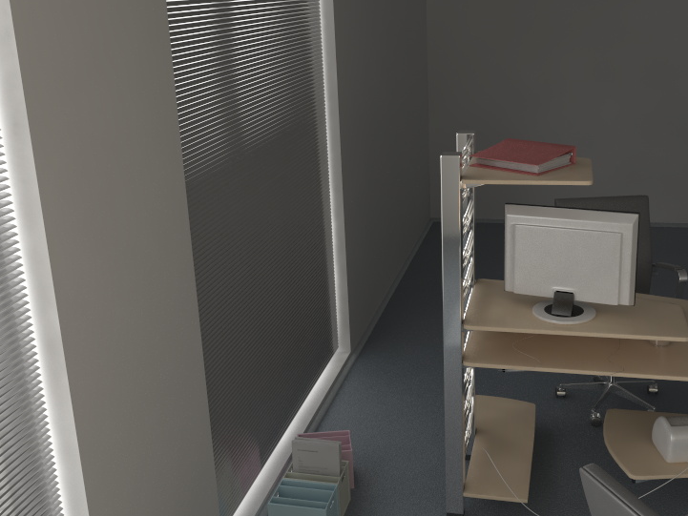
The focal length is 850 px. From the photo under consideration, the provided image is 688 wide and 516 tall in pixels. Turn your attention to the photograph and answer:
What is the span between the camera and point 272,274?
3.93 meters

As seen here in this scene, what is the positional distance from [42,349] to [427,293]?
421 cm

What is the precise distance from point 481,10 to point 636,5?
4.20 feet

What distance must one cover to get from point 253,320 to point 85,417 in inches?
57.0

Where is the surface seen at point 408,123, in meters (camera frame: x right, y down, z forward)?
(0.52, -1.08, 6.76)

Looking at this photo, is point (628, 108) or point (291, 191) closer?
point (291, 191)

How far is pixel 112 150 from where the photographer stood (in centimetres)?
238

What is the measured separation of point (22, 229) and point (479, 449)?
2.45m

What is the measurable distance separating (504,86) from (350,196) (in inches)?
119

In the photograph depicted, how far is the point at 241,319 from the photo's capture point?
358 centimetres

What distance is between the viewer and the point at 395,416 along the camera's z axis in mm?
4474

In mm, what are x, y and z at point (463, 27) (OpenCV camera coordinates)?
(1047, -2027, 7370)

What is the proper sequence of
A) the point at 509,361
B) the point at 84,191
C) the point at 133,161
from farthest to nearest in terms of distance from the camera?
the point at 509,361, the point at 133,161, the point at 84,191

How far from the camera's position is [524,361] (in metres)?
3.35

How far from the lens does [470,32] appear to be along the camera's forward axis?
24.2 ft

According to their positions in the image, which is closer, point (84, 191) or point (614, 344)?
point (84, 191)

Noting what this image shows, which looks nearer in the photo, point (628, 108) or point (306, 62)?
point (306, 62)

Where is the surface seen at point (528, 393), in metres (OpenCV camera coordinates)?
(1.01, 0.74, 4.64)

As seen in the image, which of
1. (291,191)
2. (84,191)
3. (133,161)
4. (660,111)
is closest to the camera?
(84,191)

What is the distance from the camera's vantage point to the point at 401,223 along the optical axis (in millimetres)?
6581

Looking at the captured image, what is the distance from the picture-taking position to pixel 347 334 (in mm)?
5116

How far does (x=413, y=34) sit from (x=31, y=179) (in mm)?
5225

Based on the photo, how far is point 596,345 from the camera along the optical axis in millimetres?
3454
